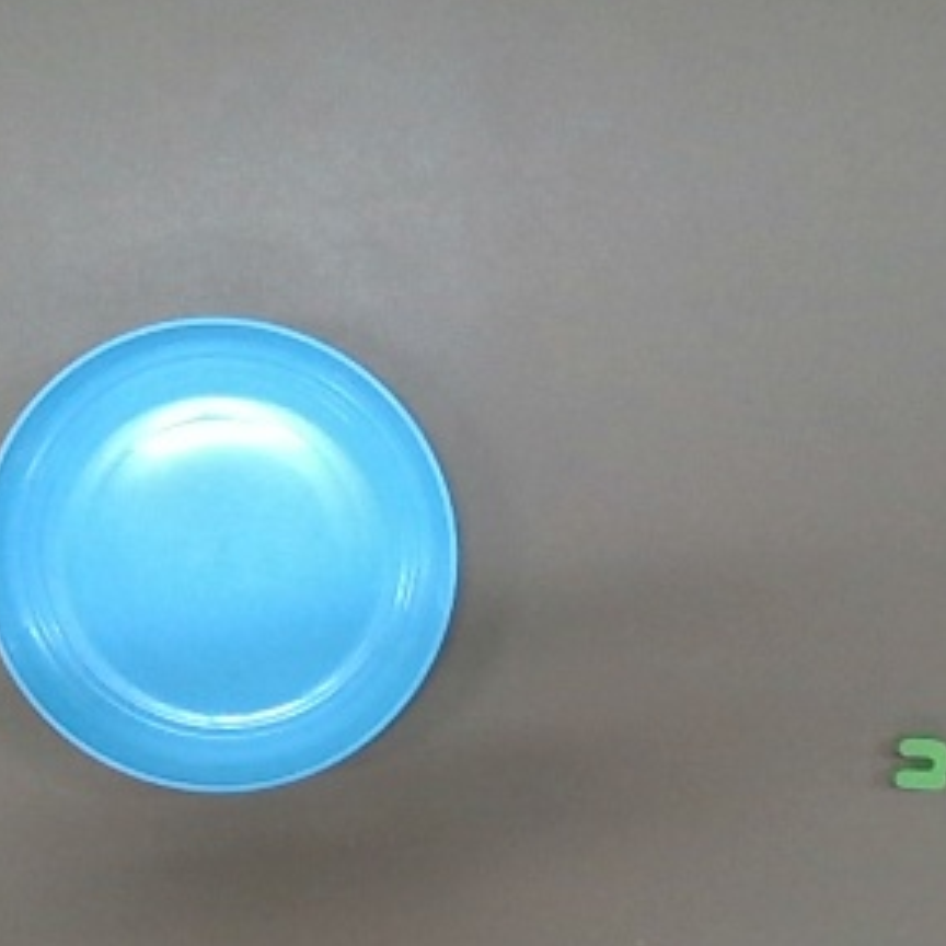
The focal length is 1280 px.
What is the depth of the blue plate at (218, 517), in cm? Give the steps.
True span ≈ 19.6 cm
Opposite edges: (220, 320), (220, 789)
Apparent span = 789 - 320 = 469 px
Distance from the camera = focal length * true span / apparent span = 1280 * 19.6 / 469 = 53.5 cm
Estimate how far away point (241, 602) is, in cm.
54.8
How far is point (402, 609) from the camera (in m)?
0.544
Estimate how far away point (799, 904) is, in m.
0.581
